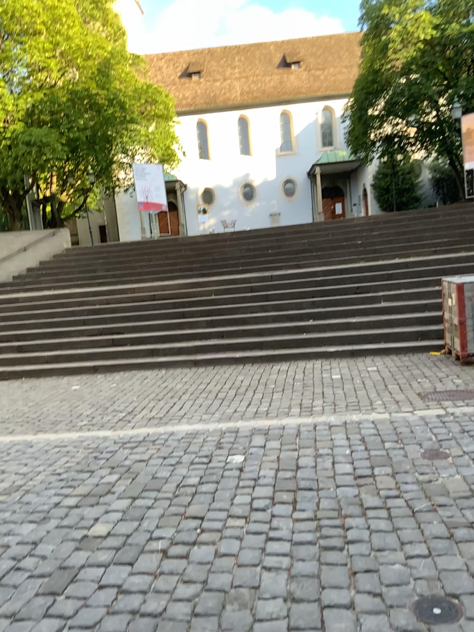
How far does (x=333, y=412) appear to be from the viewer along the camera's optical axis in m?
4.91

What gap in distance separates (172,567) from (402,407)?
302 cm

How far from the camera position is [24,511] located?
3305 millimetres

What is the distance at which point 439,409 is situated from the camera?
4.66m

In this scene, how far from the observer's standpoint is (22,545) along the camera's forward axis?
111 inches

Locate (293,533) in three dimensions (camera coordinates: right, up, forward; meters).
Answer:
(0.30, -1.15, 2.69)

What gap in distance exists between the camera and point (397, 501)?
297 centimetres

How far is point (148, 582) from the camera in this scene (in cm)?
235

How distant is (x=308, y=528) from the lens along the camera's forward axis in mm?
2729

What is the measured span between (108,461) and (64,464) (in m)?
0.36

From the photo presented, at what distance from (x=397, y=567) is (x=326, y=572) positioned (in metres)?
0.31

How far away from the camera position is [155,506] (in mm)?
3188

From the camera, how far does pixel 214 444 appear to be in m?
4.38

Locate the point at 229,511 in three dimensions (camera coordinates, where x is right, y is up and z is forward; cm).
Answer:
(-4, -116, 302)

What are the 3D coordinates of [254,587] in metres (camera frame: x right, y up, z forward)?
(0.08, -1.18, 2.21)
